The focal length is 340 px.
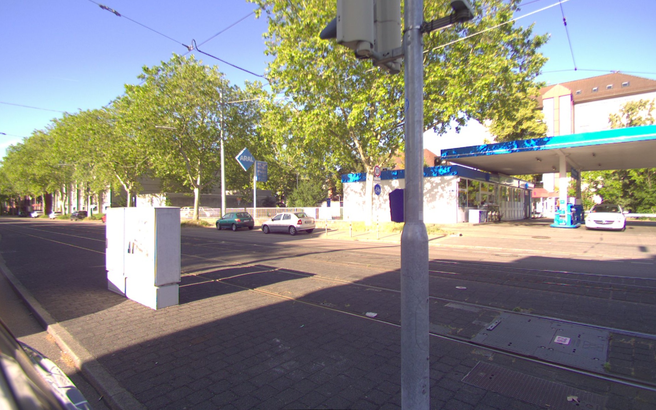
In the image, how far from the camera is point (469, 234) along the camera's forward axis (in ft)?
59.3

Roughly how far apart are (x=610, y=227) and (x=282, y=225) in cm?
1842

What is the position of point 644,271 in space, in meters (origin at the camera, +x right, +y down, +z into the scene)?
(7.00, 1.43, 7.43)

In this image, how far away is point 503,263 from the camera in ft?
27.4

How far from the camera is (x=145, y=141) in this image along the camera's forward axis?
30417 millimetres

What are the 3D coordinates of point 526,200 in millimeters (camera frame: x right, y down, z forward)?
(24986, -418, 41808)

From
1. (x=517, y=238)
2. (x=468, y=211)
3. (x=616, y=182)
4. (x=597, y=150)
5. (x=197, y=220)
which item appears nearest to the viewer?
(x=517, y=238)

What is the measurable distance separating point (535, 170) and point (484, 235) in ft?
56.2

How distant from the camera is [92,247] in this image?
1324cm

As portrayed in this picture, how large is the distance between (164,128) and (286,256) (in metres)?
21.2

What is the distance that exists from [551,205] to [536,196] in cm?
214

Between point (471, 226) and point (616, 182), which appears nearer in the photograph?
point (471, 226)

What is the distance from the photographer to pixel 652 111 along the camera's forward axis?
41281 mm

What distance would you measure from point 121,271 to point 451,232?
49.3ft

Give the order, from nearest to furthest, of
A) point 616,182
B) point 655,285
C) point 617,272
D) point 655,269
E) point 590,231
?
point 655,285
point 617,272
point 655,269
point 590,231
point 616,182

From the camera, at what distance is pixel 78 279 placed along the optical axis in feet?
22.8

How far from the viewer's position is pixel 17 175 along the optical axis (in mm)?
57690

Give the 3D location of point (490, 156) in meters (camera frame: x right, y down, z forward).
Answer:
(10.98, -3.01, 22.38)

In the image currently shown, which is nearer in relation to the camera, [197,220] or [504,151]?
[504,151]

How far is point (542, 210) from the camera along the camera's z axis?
47785 millimetres

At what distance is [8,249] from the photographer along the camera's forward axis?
516 inches

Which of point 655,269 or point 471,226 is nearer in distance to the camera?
point 655,269

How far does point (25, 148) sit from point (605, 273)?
81613 millimetres
